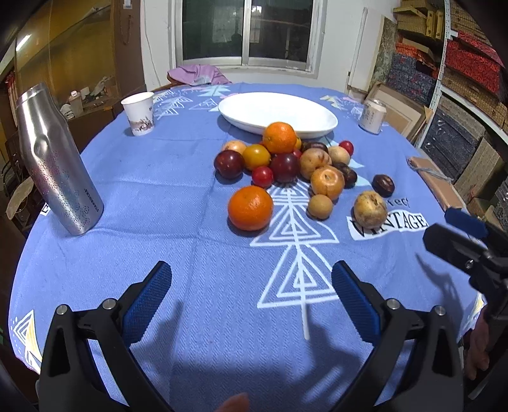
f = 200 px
Q: If a card slides sideways across the lens and the tangerine near (249, 206) is still visible after the paper cup is hidden, which side did the card come from, left or right?
A: Left.
Q: Told to pick the object farther right in the photo, which should the robot choose: the paper cup or the tangerine near (249, 206)?
A: The tangerine.
